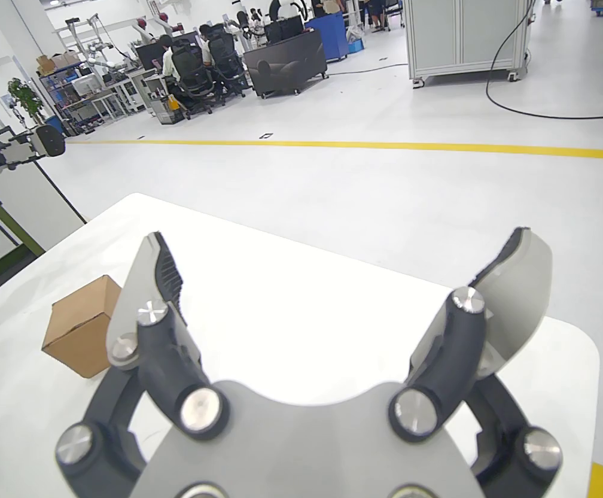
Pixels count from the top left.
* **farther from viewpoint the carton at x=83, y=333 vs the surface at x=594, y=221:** The surface at x=594, y=221
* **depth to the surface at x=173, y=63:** 296.5 centimeters
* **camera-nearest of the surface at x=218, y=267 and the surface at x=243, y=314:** The surface at x=243, y=314
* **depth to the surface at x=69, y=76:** 410.3 centimeters
